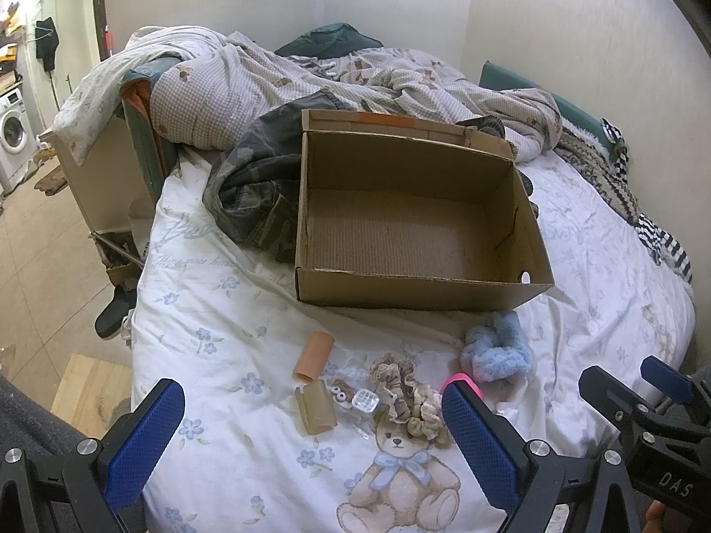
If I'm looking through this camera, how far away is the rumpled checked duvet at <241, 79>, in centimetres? 53.9 centimetres.
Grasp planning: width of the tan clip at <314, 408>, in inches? 1.2 inches.
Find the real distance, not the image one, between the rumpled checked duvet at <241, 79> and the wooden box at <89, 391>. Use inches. 30.9 inches.
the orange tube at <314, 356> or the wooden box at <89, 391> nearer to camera The orange tube.
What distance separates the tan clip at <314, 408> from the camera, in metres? 0.256 metres.
